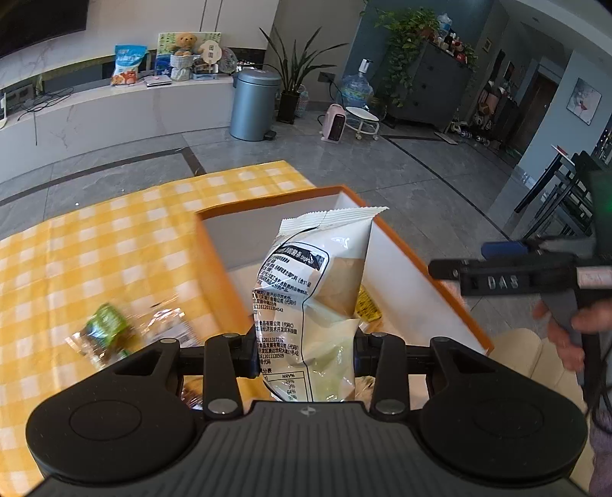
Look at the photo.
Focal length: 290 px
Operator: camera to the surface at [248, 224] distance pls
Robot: 0.34 m
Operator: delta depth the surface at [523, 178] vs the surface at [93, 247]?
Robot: 2.64 m
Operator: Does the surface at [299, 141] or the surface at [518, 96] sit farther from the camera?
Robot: The surface at [518, 96]
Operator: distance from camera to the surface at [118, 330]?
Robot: 0.25 m
